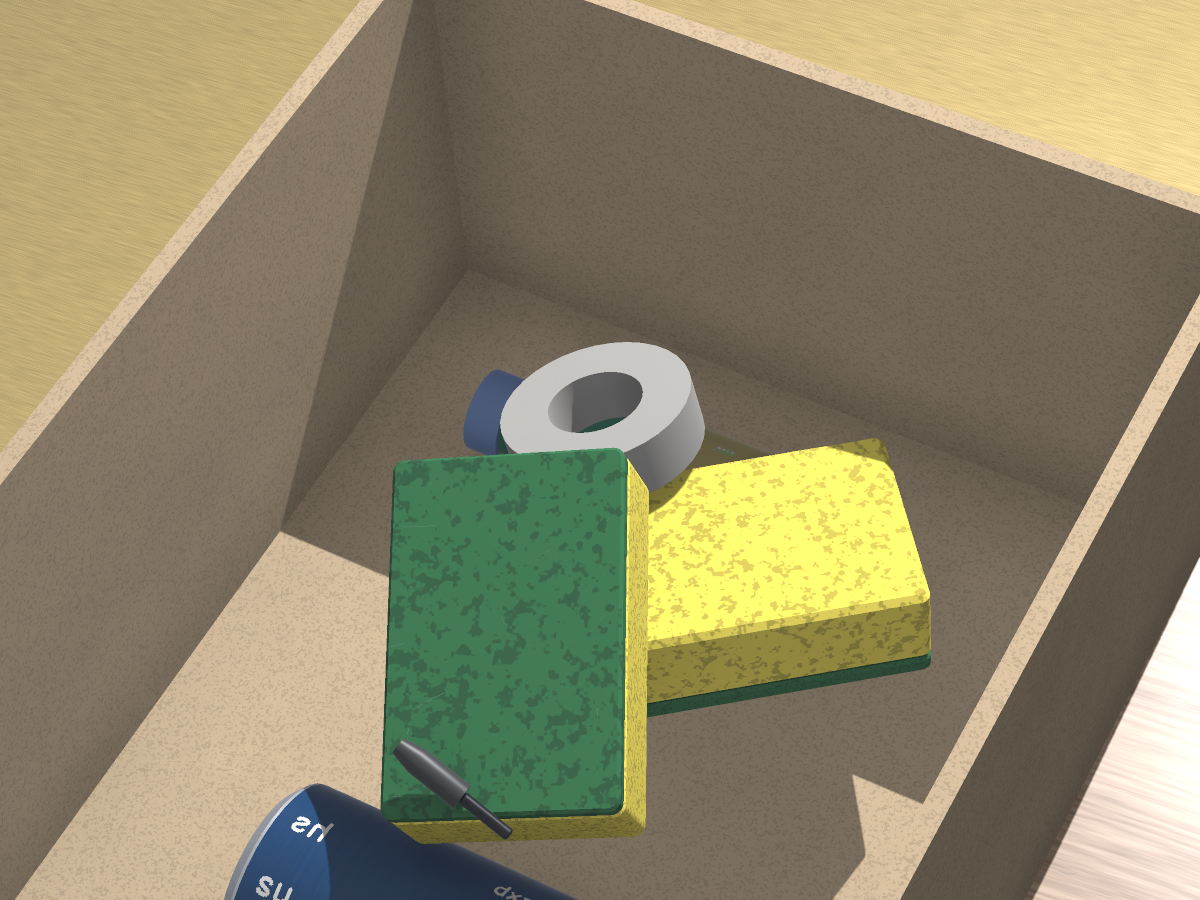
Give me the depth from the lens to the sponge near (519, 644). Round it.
94cm.
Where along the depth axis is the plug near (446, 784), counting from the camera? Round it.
92cm.
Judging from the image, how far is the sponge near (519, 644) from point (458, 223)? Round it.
26cm.
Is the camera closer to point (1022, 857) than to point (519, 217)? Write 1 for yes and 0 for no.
1
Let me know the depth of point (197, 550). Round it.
106cm.
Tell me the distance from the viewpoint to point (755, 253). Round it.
109cm.
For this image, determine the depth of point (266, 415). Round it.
107cm.
